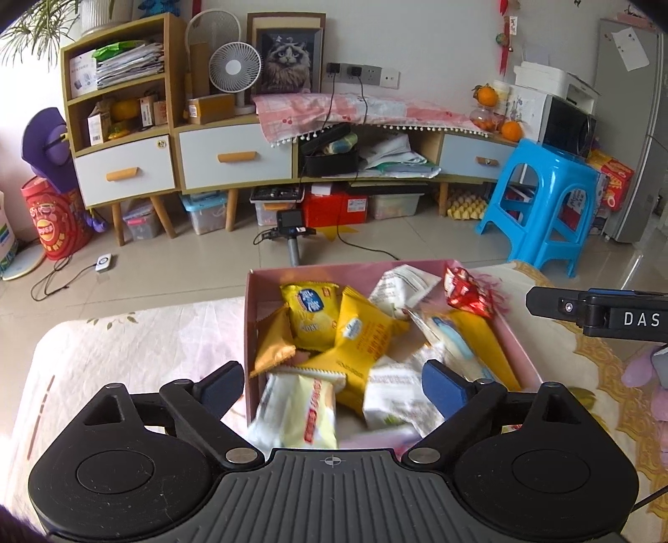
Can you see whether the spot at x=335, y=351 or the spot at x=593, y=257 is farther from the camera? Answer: spot at x=593, y=257
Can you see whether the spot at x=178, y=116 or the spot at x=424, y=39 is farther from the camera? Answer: spot at x=424, y=39
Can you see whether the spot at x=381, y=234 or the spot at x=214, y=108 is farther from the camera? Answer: spot at x=381, y=234
